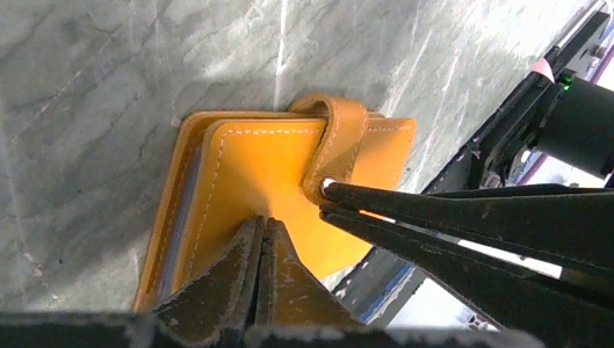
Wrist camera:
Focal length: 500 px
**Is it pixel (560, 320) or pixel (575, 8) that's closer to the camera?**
pixel (560, 320)

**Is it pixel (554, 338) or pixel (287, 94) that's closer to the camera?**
pixel (554, 338)

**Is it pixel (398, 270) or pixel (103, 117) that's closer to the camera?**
pixel (103, 117)

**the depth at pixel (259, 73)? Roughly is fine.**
0.14 metres

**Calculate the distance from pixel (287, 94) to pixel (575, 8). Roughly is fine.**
0.31 metres

